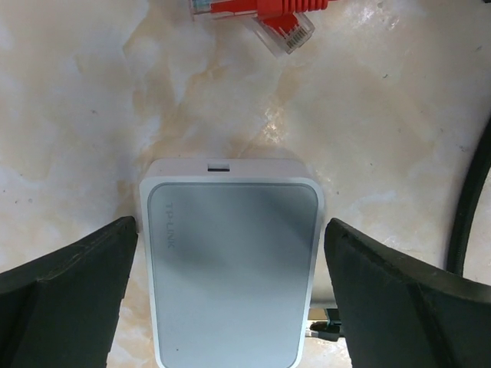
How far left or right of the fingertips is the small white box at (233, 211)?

0.3 cm right

